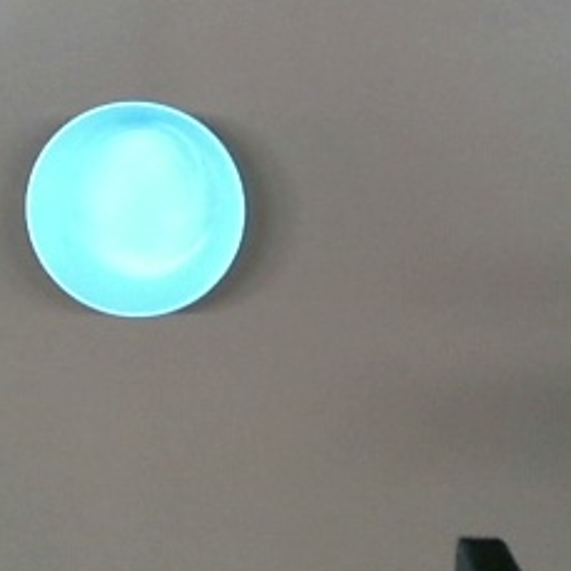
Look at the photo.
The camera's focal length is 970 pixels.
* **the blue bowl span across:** 0.12 metres
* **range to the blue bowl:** 0.56 metres
